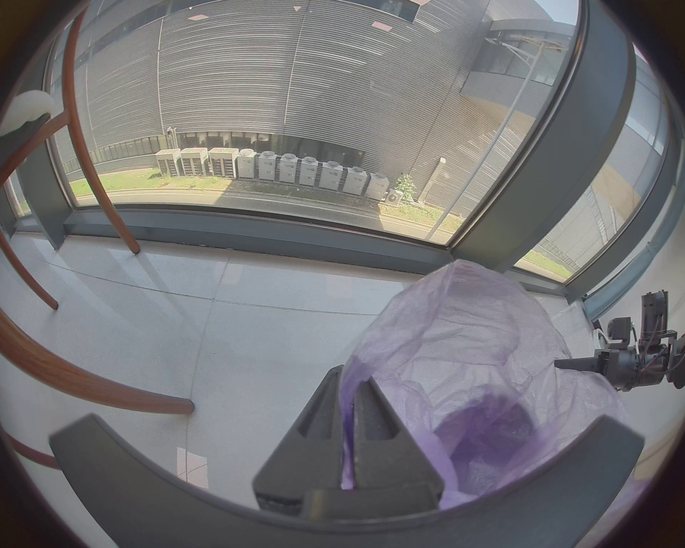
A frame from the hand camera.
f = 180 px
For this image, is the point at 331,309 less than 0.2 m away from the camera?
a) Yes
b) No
b) No
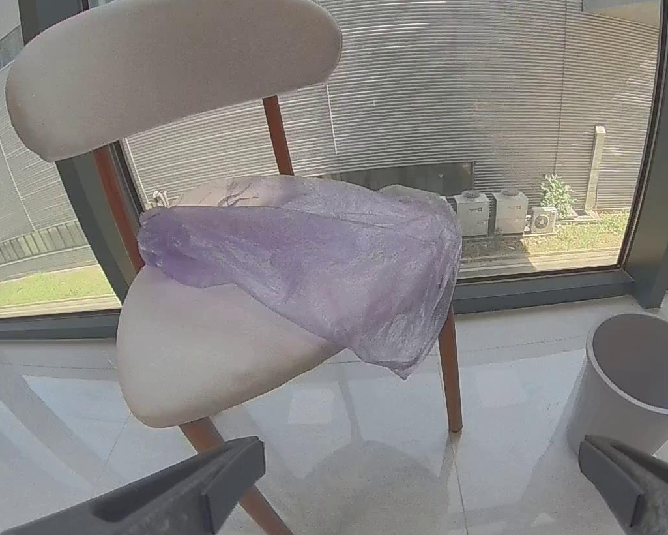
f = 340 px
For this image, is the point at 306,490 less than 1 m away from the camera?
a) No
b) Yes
b) Yes
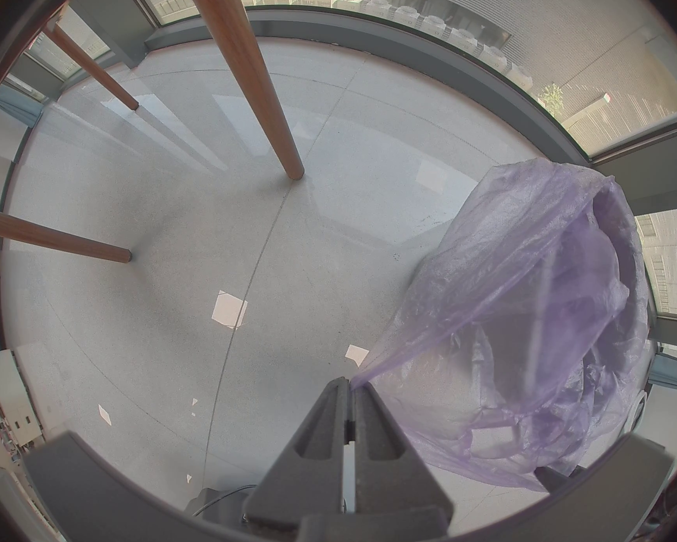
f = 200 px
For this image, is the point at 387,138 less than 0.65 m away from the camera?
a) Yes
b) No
a) Yes
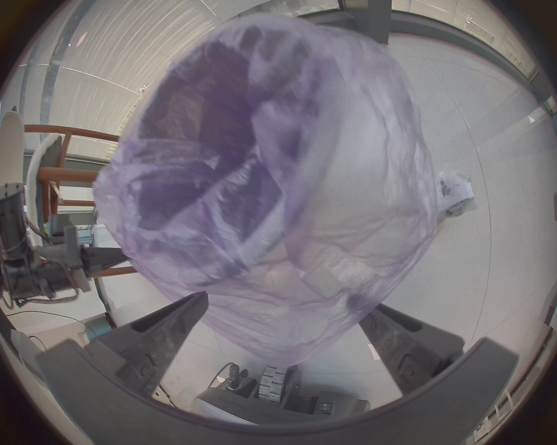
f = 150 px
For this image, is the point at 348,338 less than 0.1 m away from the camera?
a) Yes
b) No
b) No
